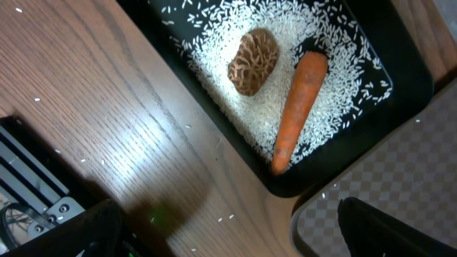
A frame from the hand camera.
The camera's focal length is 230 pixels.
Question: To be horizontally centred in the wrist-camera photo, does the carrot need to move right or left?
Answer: left

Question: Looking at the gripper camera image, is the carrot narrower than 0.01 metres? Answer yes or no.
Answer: No

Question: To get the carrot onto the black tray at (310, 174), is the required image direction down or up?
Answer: down

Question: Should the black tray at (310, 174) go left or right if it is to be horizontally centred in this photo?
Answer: left

